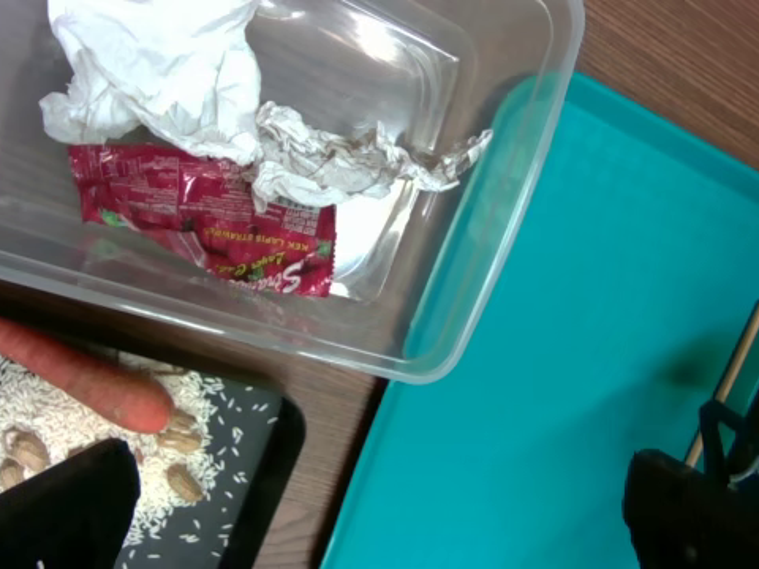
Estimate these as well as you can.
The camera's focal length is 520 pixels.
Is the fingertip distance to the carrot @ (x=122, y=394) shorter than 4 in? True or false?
False.
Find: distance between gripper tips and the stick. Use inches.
16.9 in.
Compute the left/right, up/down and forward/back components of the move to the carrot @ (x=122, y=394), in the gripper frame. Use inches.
Left by 5.4 in, down by 3.8 in and forward by 5.7 in.
